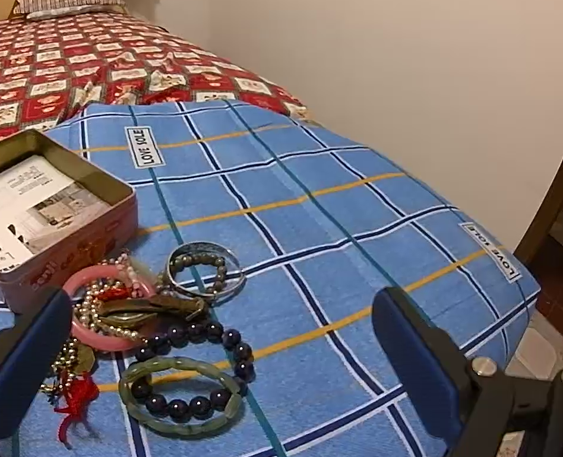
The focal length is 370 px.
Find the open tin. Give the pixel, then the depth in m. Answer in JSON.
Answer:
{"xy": [35, 210], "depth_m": 0.312}

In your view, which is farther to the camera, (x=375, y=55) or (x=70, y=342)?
(x=375, y=55)

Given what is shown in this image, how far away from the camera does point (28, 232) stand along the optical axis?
288 mm

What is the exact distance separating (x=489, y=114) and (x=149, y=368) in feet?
4.179

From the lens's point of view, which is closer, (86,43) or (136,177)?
(136,177)

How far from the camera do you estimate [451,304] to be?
297mm

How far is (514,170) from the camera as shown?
1063mm

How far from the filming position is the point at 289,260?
0.330 metres

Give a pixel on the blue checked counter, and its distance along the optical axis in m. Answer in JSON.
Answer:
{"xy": [350, 210], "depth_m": 0.395}

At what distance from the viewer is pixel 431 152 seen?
1.318 meters

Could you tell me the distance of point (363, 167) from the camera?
46.4 cm

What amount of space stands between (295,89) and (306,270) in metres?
1.690

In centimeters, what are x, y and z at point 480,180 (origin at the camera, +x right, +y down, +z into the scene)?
(73.9, -15.0, 118.4)

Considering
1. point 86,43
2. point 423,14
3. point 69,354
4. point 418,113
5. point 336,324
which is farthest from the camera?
point 418,113

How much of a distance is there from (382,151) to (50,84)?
1.299 metres

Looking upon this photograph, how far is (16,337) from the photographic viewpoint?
68 mm

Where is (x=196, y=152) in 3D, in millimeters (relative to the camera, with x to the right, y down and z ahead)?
(-108, -97, 452)

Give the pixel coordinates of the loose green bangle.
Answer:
(181, 400)

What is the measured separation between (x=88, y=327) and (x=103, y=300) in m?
0.024

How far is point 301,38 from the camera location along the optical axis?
1663mm
